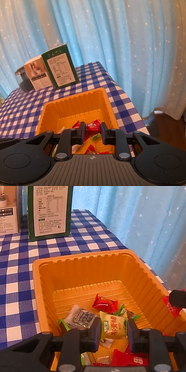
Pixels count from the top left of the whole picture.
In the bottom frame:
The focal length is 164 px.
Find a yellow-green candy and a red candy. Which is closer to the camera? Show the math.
Yellow-green candy: at (114, 325), depth ≈ 14.6 cm
Red candy: at (104, 303), depth ≈ 29.8 cm
Comparison: 14.6 < 29.8
Closer: yellow-green candy
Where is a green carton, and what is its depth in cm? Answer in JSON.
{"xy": [49, 207], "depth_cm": 38.9}
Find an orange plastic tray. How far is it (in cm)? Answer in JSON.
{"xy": [84, 257], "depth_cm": 31.5}
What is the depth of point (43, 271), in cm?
28.2
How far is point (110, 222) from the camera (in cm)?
84.3
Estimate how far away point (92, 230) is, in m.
0.542
